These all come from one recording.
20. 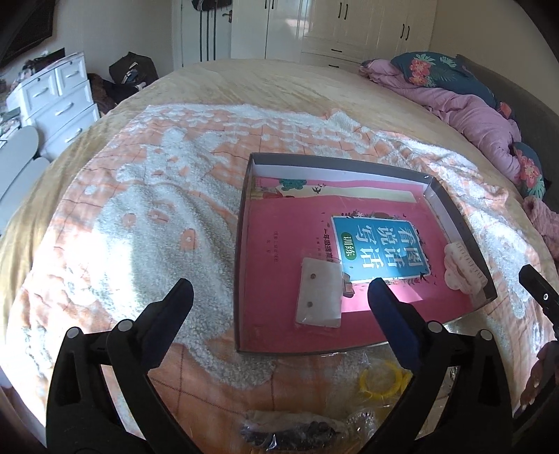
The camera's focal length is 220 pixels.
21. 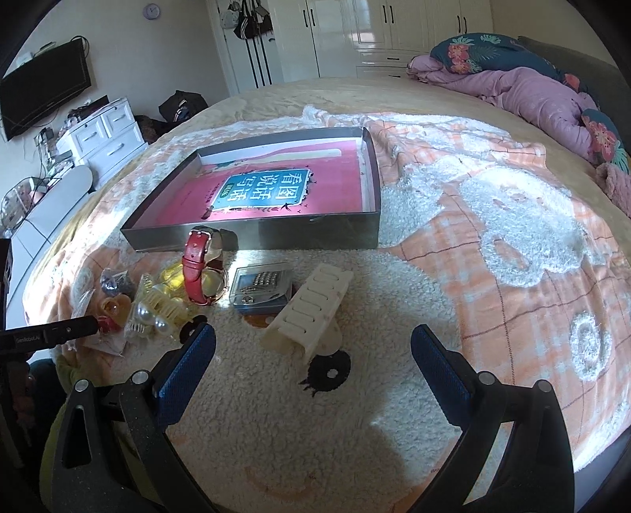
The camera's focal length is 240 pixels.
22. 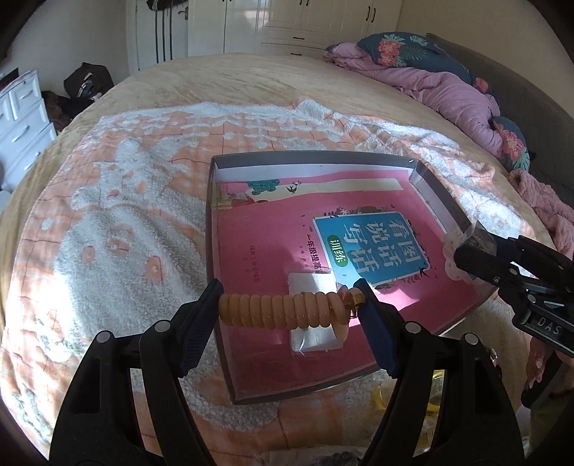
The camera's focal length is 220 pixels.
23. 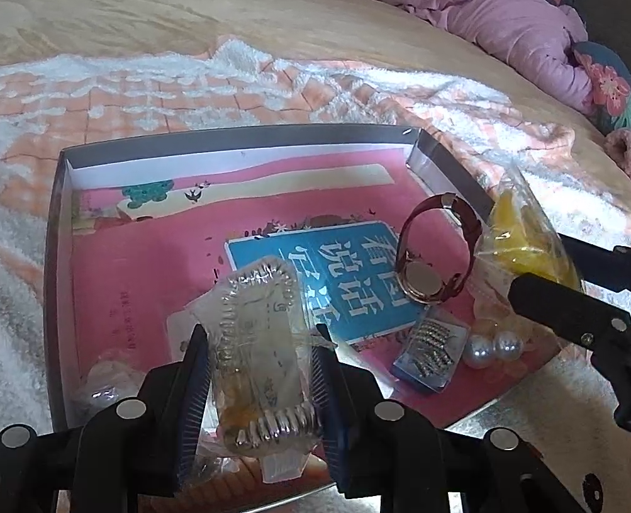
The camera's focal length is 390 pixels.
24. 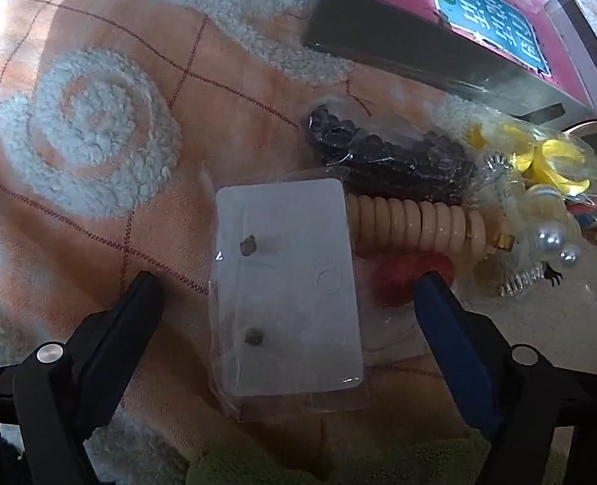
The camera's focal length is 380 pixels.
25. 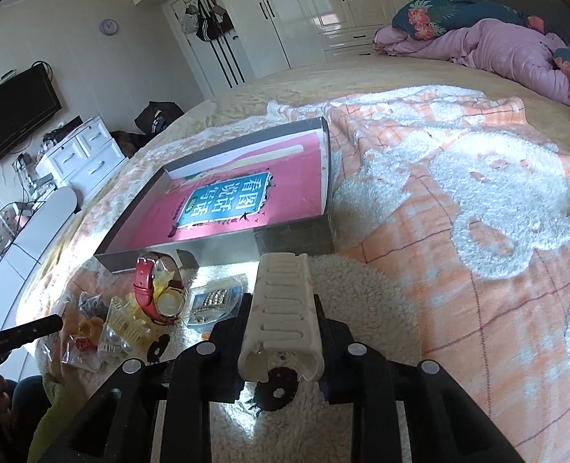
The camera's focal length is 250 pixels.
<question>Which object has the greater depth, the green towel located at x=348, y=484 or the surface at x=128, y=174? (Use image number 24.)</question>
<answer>the surface at x=128, y=174</answer>
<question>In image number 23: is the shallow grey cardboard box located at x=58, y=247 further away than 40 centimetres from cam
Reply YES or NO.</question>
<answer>NO</answer>
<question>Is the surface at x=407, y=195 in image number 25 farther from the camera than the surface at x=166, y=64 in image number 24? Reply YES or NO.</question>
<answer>YES</answer>
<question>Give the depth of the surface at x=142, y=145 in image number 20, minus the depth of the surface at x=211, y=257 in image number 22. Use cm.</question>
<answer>16.8 centimetres</answer>
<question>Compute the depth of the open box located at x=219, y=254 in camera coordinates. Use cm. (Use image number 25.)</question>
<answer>around 21.4 centimetres</answer>
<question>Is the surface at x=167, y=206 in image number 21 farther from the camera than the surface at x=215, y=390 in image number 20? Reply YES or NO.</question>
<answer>YES</answer>
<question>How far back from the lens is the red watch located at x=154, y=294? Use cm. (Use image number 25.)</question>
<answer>around 16.5 centimetres</answer>
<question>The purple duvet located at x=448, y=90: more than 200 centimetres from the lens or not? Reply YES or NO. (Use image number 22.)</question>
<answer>NO</answer>
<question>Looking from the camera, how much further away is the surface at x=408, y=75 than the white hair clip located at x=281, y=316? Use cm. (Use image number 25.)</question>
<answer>around 52.5 centimetres</answer>
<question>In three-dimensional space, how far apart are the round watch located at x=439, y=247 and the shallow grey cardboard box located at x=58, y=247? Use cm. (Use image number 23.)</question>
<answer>around 26.0 centimetres</answer>
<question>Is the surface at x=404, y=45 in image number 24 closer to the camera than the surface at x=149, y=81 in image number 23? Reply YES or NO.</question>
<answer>YES</answer>
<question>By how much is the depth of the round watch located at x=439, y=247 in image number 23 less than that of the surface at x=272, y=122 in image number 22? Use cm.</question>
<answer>8.5 centimetres</answer>
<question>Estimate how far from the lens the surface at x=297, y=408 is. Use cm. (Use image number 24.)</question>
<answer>around 11.6 centimetres</answer>
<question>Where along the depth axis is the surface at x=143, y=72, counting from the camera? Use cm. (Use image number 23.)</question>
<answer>around 37.7 centimetres</answer>
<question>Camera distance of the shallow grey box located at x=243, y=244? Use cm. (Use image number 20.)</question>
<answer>around 19.5 centimetres</answer>
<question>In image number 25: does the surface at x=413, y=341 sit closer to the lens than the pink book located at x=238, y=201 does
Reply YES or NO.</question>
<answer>YES</answer>
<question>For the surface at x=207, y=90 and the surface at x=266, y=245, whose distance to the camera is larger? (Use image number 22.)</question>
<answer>the surface at x=207, y=90</answer>
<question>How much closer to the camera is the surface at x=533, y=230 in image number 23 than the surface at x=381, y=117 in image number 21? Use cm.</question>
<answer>32.7 centimetres</answer>
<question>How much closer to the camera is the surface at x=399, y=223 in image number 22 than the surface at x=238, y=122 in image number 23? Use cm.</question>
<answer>9.6 centimetres</answer>
